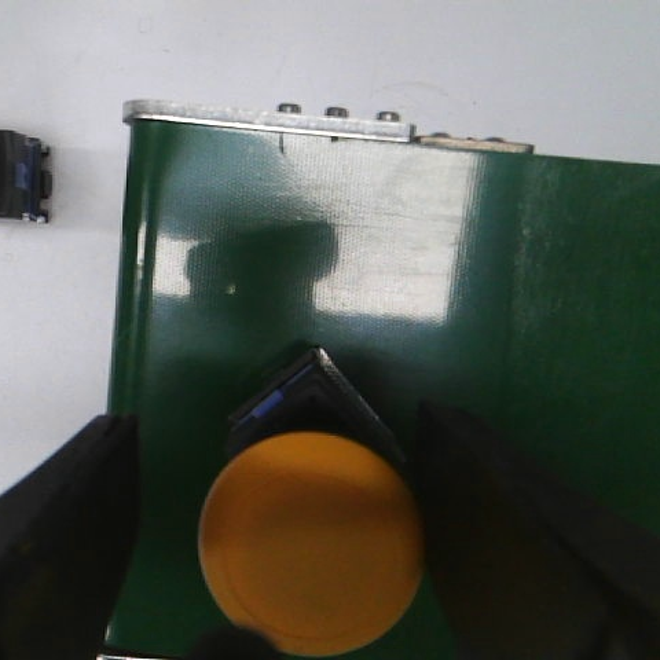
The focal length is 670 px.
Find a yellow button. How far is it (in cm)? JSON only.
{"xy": [310, 525], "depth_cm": 11.1}
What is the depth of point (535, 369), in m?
0.188
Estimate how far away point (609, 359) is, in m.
0.187
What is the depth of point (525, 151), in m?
0.185
